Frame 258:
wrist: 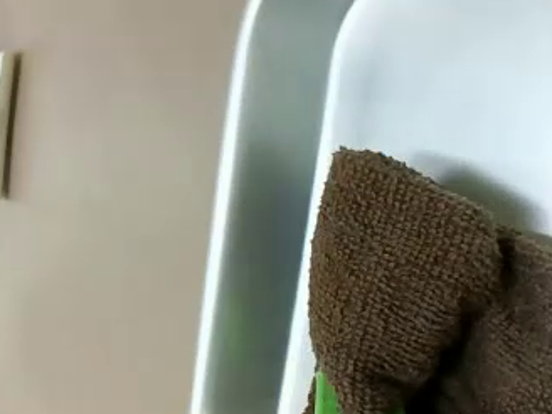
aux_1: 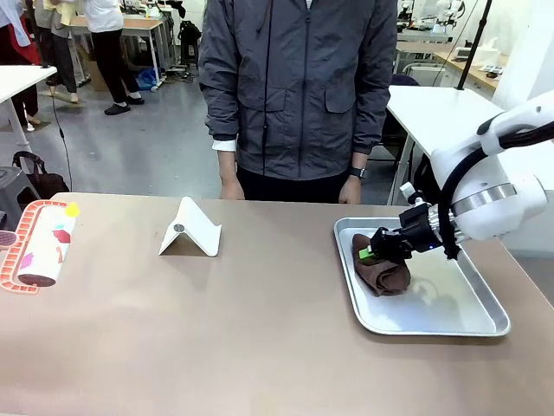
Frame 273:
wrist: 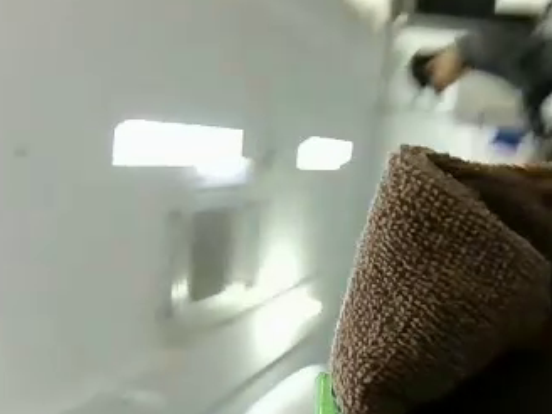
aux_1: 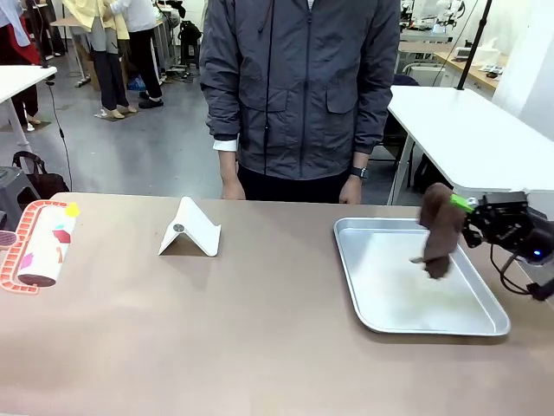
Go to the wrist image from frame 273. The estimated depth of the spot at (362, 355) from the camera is 11.3 centimeters.
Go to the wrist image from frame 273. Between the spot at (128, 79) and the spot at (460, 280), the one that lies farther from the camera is the spot at (128, 79).
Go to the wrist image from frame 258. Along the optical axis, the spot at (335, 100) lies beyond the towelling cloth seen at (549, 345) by 6.8 centimeters.
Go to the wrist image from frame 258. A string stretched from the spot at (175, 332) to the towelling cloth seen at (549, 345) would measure 15.8 centimeters.
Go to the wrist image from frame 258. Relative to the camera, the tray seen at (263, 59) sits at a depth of 17.6 centimeters.
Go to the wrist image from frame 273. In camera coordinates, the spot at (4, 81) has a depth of 186.7 centimeters.
